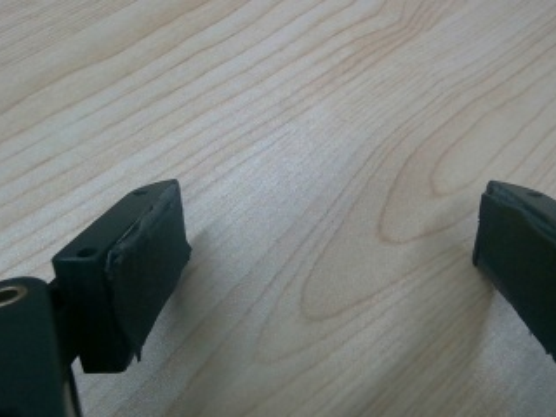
Q1. depth of the point at (94, 127)
Give it in mm. Return JSON.
A1. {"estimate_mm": 124}

Q2. Estimate the distance from the camera to the point at (466, 386). Give it in mm. Return JSON.
A2. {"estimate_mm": 86}

Q3. Depth of the point at (522, 223) from the viewer? Give it in mm. Return JSON.
A3. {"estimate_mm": 71}

Q4. Which one is more distant from the lens: the point at (11, 183) or the point at (139, 329)? Return JSON.
A4. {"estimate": "point at (11, 183)"}

Q5. dist the point at (522, 223) to the point at (386, 82)? Give it in mm. Return JSON.
A5. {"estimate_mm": 71}

